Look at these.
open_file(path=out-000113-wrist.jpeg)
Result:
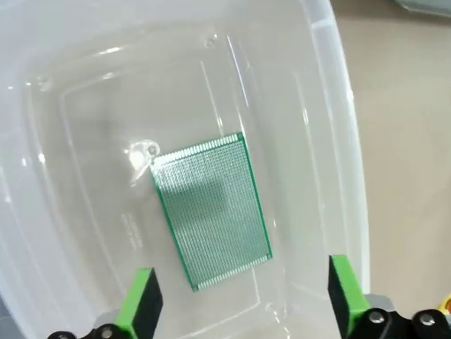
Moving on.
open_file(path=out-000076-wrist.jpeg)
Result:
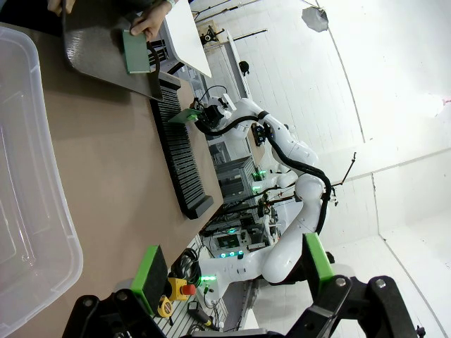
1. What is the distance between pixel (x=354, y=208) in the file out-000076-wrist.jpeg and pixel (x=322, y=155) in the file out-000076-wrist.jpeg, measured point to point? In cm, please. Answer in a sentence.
Pixel (x=322, y=155) in the file out-000076-wrist.jpeg lies at a distance from pixel (x=354, y=208) in the file out-000076-wrist.jpeg of about 114 centimetres.
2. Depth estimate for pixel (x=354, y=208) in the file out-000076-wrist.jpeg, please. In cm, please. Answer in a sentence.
Seen from the camera, pixel (x=354, y=208) in the file out-000076-wrist.jpeg lies at a depth of 415 centimetres.
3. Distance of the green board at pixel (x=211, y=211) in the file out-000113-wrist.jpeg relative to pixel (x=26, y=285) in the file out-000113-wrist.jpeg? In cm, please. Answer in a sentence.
Pixel (x=26, y=285) in the file out-000113-wrist.jpeg and the green board at pixel (x=211, y=211) in the file out-000113-wrist.jpeg are 17 centimetres apart.
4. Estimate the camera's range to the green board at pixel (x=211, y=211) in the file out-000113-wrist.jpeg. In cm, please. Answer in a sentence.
The camera depth at the green board at pixel (x=211, y=211) in the file out-000113-wrist.jpeg is 27 centimetres.
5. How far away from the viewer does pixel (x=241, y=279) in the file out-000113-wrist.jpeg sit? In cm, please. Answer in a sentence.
The depth of pixel (x=241, y=279) in the file out-000113-wrist.jpeg is 29 centimetres.
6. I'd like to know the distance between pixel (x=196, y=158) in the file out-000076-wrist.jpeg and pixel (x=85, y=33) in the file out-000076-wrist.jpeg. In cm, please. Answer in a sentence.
Pixel (x=196, y=158) in the file out-000076-wrist.jpeg and pixel (x=85, y=33) in the file out-000076-wrist.jpeg are 65 centimetres apart.
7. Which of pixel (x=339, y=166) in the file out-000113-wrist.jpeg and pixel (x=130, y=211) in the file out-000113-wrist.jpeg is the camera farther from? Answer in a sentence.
Between pixel (x=339, y=166) in the file out-000113-wrist.jpeg and pixel (x=130, y=211) in the file out-000113-wrist.jpeg, the object deeper in the scene is pixel (x=130, y=211) in the file out-000113-wrist.jpeg.
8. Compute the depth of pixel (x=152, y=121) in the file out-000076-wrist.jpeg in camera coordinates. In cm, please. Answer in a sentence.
Pixel (x=152, y=121) in the file out-000076-wrist.jpeg sits 74 centimetres from the camera.
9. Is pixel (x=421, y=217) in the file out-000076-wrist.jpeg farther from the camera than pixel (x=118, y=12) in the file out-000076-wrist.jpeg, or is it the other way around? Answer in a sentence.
When pixel (x=421, y=217) in the file out-000076-wrist.jpeg and pixel (x=118, y=12) in the file out-000076-wrist.jpeg are compared by camera distance, the farther is pixel (x=421, y=217) in the file out-000076-wrist.jpeg.
